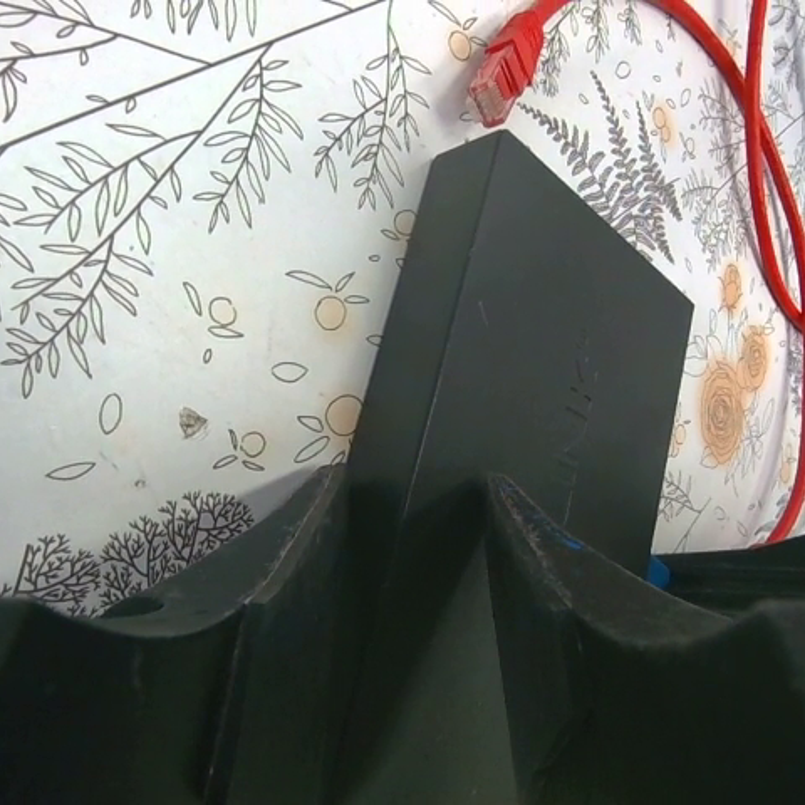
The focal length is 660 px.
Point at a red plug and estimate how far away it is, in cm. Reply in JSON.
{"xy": [512, 57], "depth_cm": 16.3}
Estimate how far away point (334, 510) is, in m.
0.125
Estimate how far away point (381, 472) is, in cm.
14.3
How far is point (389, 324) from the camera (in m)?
0.155
